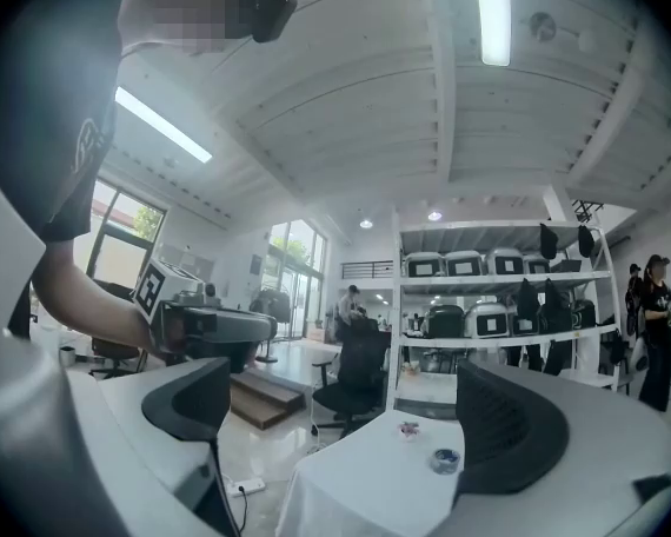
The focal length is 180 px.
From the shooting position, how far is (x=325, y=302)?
6168mm

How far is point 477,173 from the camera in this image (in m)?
1.678

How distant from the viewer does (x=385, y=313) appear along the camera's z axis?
5.592 m

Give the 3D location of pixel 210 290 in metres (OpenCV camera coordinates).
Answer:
(-0.180, 0.030, 0.227)

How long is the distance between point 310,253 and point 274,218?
3.257 m

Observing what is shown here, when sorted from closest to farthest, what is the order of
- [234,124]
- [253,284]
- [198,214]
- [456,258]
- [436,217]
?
[456,258]
[234,124]
[198,214]
[253,284]
[436,217]

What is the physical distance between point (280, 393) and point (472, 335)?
1993 millimetres

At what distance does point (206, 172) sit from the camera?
2022 millimetres

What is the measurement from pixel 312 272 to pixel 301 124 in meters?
4.889

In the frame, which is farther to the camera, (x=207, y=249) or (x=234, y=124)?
(x=207, y=249)

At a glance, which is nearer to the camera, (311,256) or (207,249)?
(207,249)

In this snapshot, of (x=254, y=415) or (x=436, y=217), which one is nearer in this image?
(x=254, y=415)

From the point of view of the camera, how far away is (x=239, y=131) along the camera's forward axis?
1454 millimetres

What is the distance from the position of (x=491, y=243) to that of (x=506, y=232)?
236 mm

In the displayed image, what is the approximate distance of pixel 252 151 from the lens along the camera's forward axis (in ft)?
5.437

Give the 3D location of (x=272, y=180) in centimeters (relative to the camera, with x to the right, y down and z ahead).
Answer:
(-78.6, -109.2, 205.7)

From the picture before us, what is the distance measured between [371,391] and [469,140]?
8.778 ft

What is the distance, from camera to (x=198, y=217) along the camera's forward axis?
2.684m

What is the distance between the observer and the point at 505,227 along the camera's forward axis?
104.0 centimetres

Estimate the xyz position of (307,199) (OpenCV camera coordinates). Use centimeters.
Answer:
(-39.8, -98.5, 246.7)

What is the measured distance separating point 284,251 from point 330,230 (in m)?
2.134

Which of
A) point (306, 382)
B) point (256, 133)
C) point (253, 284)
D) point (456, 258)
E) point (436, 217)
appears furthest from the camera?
point (436, 217)

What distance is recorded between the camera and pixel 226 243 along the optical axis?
3216mm
